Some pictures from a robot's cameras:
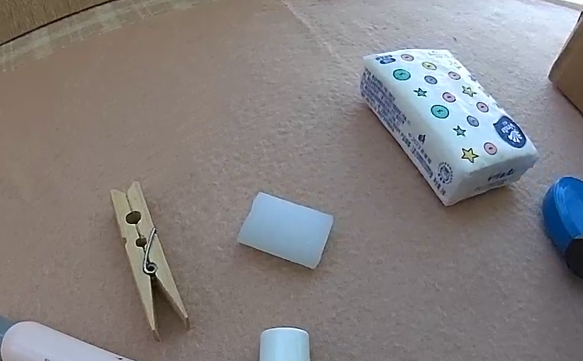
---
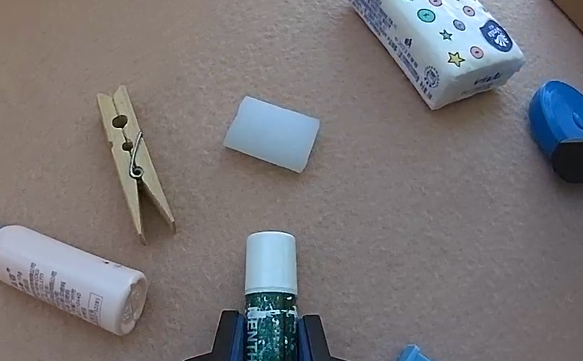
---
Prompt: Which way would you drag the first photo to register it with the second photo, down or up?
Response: up

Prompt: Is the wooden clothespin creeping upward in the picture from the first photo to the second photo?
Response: yes

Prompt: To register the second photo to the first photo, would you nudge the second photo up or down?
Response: down

